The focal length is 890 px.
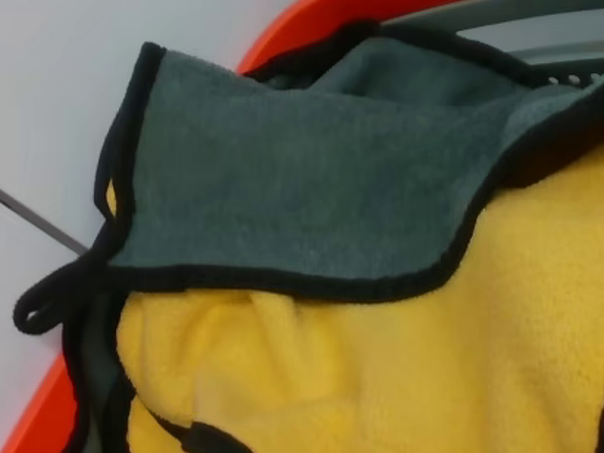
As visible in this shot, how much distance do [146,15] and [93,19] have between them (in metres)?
0.022

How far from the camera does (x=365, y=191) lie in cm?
32.5

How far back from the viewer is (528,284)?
8.67 inches

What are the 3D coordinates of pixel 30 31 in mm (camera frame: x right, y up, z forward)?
(-100, 72, 325)

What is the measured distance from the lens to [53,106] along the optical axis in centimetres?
33.2

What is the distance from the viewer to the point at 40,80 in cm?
32.9

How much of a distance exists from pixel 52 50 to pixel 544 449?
22.5 cm

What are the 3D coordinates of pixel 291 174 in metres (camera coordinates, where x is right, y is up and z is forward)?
(-0.004, 0.019, 0.328)

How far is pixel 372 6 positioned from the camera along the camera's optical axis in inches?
14.06

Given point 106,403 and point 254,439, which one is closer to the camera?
point 254,439

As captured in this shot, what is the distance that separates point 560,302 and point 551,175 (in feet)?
0.149

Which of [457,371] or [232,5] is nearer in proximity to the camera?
[457,371]

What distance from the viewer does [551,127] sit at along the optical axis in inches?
9.01

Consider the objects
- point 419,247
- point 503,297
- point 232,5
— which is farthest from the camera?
point 232,5

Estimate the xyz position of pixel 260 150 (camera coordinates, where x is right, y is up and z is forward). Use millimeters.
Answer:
(-15, 28, 328)

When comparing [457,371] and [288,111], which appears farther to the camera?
[288,111]

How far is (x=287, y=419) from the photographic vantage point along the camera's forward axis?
26.1 cm

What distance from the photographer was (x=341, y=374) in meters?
0.286

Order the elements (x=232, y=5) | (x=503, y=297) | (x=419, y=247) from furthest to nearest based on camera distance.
(x=232, y=5) → (x=419, y=247) → (x=503, y=297)

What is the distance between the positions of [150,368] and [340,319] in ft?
0.243

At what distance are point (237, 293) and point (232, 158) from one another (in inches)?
1.96

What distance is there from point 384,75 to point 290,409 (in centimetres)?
14.5

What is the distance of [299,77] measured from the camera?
1.190ft
